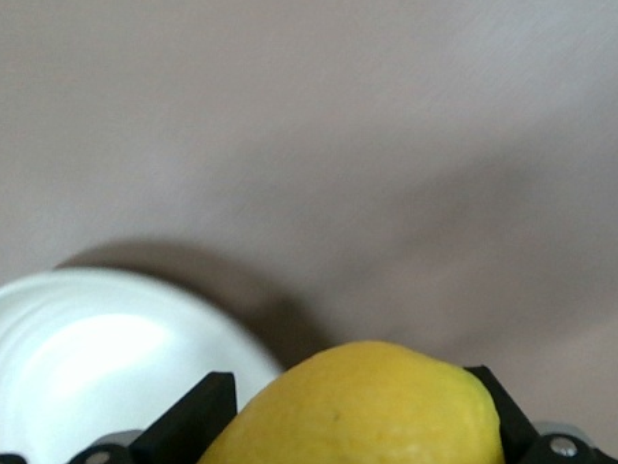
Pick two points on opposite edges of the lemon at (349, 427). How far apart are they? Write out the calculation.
Physical span ~ 6.3 cm
Edge pixels: (226, 427), (498, 427)
Span in pixels = 498 - 226 = 272 px
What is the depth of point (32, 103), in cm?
25.2
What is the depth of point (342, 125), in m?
0.234
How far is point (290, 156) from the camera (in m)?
0.239
